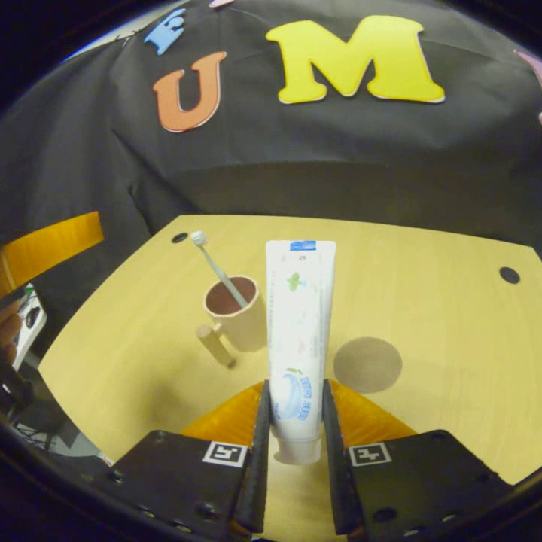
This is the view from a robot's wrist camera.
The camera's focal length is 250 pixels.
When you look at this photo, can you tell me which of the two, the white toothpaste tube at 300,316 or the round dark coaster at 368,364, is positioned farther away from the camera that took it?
the round dark coaster
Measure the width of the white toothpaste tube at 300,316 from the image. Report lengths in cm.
~2.9 centimeters
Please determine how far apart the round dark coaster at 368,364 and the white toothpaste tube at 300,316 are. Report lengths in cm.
~25.2 centimeters
